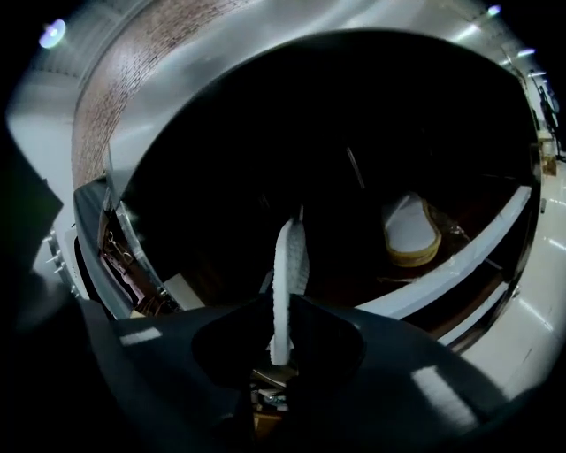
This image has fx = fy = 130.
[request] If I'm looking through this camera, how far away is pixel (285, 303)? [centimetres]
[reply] 9.6 centimetres.
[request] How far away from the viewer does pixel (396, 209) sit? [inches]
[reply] 8.4 inches.
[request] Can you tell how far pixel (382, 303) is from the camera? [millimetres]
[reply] 120 millimetres.
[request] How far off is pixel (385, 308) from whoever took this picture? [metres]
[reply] 0.115 metres.
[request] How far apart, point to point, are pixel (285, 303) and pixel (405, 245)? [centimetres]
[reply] 17.5 centimetres.
